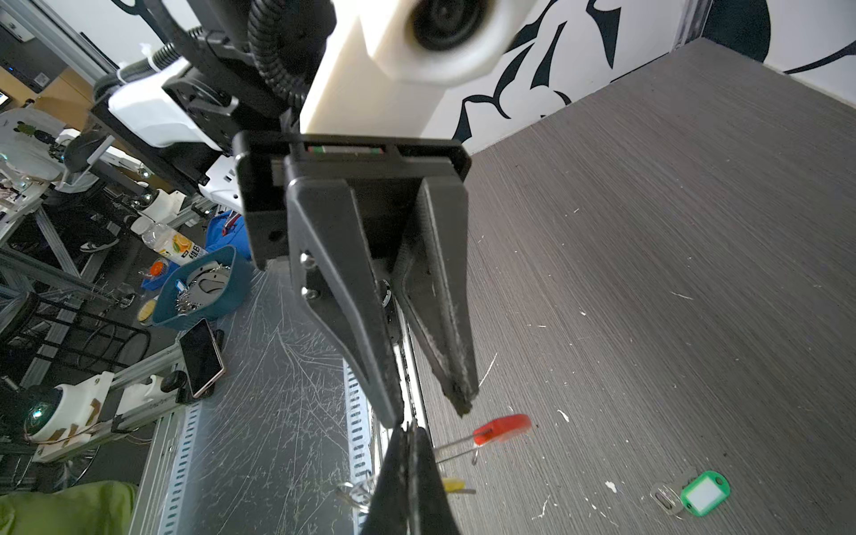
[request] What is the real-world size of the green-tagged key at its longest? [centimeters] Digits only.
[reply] 4.8
